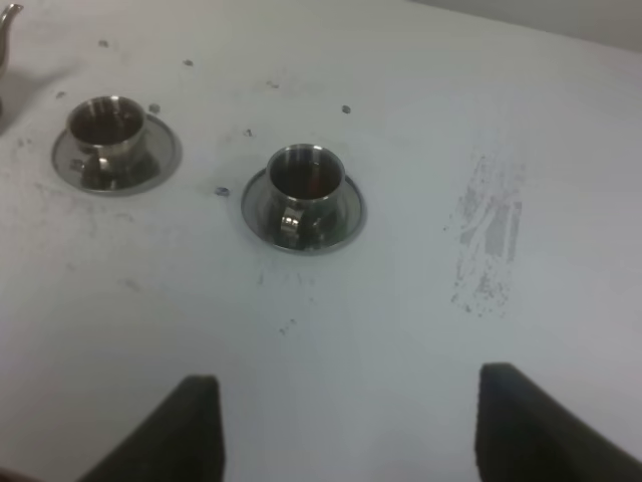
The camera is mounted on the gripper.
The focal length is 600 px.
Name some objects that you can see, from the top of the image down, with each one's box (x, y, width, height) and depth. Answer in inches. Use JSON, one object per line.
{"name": "metal cup", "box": [67, 95, 79, 81], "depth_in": 19.0}
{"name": "metal saucer", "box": [52, 115, 130, 81], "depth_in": 19.4}
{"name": "metal cup", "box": [267, 144, 78, 105], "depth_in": 18.3}
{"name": "metal saucer", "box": [241, 169, 125, 85], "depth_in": 18.2}

